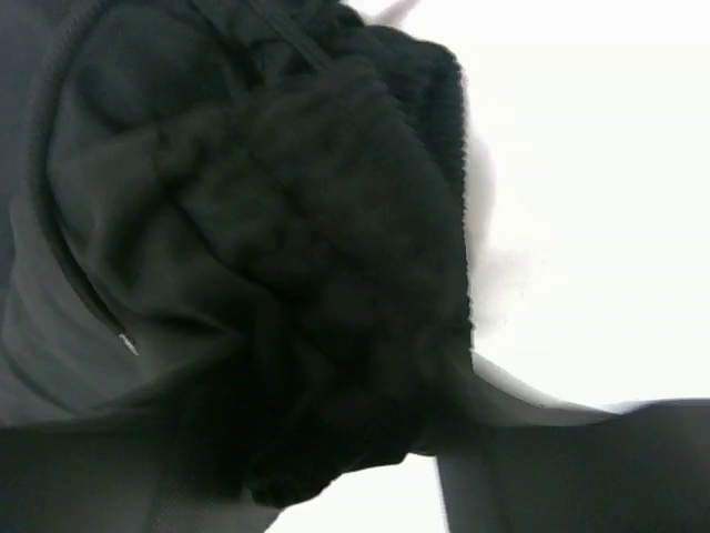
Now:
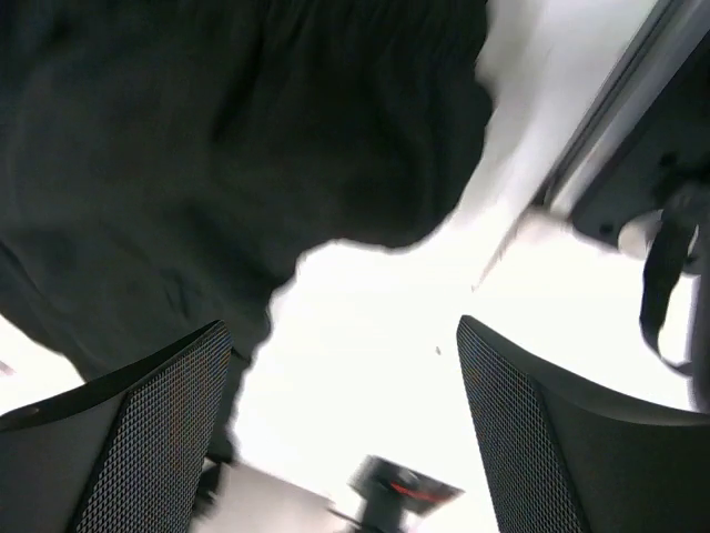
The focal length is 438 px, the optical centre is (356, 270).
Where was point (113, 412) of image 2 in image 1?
on the gripper
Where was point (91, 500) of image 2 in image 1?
on the gripper
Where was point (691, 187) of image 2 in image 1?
moved
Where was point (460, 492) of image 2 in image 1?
out of view
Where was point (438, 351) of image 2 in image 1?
out of view
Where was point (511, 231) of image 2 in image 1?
out of view
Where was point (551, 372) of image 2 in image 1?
on the gripper
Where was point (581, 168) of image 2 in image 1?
out of view
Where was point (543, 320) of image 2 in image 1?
out of view
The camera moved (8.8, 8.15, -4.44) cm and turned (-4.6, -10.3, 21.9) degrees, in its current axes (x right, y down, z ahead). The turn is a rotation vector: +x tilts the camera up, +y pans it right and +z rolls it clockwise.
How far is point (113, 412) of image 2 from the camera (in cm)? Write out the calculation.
Match in image 1: it moves with the camera, so can't triangulate
Estimated depth ≈ 7.8 cm
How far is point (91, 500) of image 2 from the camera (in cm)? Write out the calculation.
Match in image 1: it moves with the camera, so can't triangulate
Estimated depth ≈ 7.2 cm
